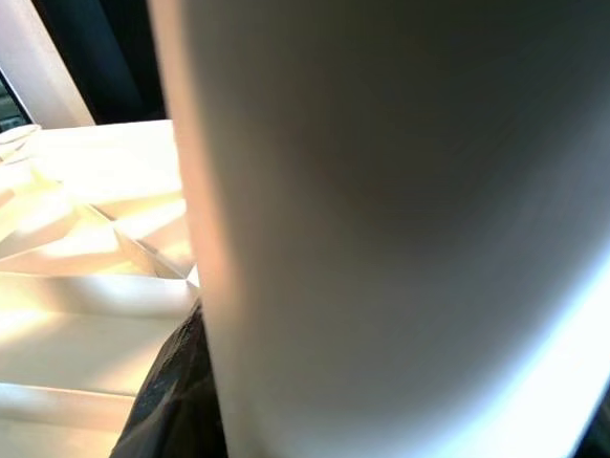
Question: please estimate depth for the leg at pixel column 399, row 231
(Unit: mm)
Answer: 50 millimeters

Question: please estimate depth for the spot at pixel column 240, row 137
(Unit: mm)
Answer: 52 millimeters

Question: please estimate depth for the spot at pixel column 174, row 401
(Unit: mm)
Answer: 62 millimeters

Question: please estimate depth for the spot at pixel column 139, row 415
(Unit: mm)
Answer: 63 millimeters

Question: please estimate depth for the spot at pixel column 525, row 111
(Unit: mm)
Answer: 44 millimeters

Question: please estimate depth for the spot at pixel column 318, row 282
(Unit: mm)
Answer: 54 millimeters

